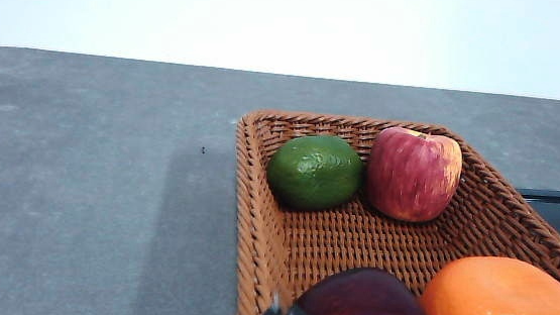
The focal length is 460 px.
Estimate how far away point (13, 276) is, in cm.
28.8
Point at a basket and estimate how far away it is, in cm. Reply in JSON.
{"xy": [291, 248], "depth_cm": 32.6}
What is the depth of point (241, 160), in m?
0.32
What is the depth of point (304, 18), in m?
0.68
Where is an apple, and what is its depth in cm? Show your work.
Pixel: (414, 166)
Opposite edges: (368, 167), (456, 184)
Apparent size = √((456 − 368)² + (184 − 167)²) = 90 px
Real size ≈ 6.6 cm
Distance = focal length × real size / apparent size = 460 × 6.6 / 90 = 33.7 cm
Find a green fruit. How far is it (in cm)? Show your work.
Pixel: (316, 171)
Opposite edges: (267, 172), (362, 172)
Apparent size = 362 − 267 = 95 px
Real size ≈ 7.5 cm
Distance = focal length × real size / apparent size = 460 × 7.5 / 95 = 36.3 cm
